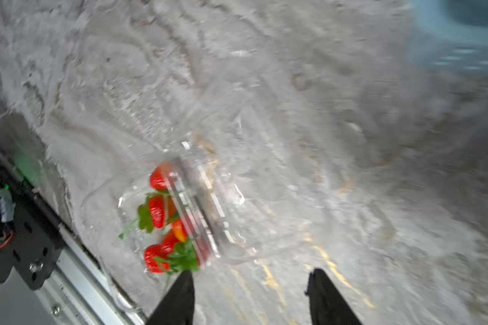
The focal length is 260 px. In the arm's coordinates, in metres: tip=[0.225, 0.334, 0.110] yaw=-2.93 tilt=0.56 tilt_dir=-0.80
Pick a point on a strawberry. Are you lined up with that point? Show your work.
Strawberry: at (162, 207)
Where the gripper would land: (301, 215)
Error right in the image ≈ -0.110 m
Error up in the image ≈ 0.000 m
Image right, in the arm's axes = (cos(yaw), sin(yaw)) = (cos(-2.93), sin(-2.93)) = (-0.978, -0.210)
Image up, in the arm's axes = (-sin(yaw), cos(yaw)) = (0.210, -0.978)
Move = error right × image right + error up × image up = -0.110 × (-0.978, -0.210) + 0.000 × (0.210, -0.978) = (0.108, 0.023) m
New position = tip + move = (0.225, 0.334) + (0.108, 0.023) = (0.333, 0.357) m
Length of the move = √(0.108² + 0.023²) = 0.110 m
Lined up (within 0.02 m)? 0.110 ≥ 0.02, so no
